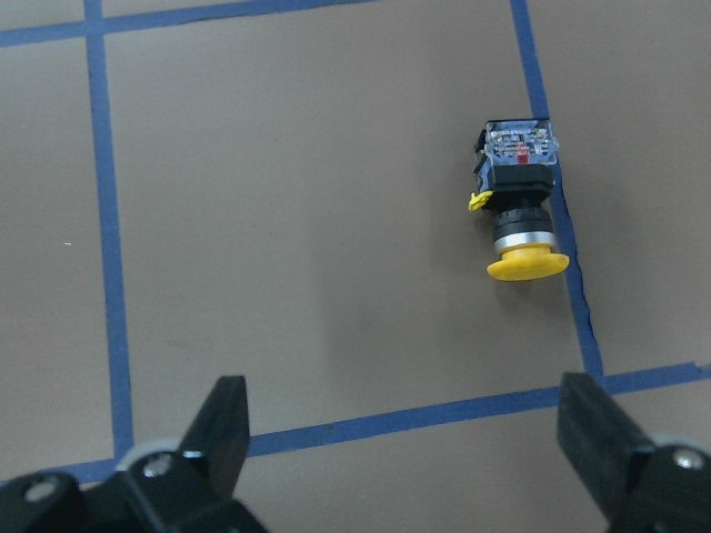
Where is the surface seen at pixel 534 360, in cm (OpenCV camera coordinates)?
(8.8, 4.9, 26.8)

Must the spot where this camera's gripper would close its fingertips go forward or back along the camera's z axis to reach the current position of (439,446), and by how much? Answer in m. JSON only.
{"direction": "forward", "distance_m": 0.100}

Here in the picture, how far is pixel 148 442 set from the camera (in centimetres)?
24.7

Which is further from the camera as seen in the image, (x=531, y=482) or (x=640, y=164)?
(x=640, y=164)

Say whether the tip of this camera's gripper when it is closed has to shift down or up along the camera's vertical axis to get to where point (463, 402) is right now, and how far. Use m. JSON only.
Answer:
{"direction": "down", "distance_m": 0.031}

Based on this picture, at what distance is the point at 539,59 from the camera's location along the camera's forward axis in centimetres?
29.6

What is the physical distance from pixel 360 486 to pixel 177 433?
0.094m

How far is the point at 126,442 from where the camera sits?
25.3 cm

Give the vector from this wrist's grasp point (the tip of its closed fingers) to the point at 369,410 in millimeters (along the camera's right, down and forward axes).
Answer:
(-9, 34, 101)

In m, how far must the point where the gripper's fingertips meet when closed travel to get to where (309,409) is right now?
0.112

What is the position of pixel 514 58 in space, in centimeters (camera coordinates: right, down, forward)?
(8.6, -11.8, 29.6)

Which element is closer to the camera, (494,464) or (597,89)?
(494,464)

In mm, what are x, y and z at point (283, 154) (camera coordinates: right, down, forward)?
(-44, -60, 281)

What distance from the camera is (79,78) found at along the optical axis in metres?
0.284

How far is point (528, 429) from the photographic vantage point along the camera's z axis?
262mm

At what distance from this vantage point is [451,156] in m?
0.285

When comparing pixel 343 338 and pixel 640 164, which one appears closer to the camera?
pixel 343 338

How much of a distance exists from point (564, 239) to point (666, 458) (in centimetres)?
19.0

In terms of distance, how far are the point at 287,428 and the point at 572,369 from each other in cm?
14.9

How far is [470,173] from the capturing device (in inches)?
11.17

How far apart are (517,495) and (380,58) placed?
0.242 m

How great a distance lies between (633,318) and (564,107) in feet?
0.400

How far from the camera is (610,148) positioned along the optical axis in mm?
289

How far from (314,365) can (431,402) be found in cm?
6.2

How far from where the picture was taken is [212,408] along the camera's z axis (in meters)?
0.127
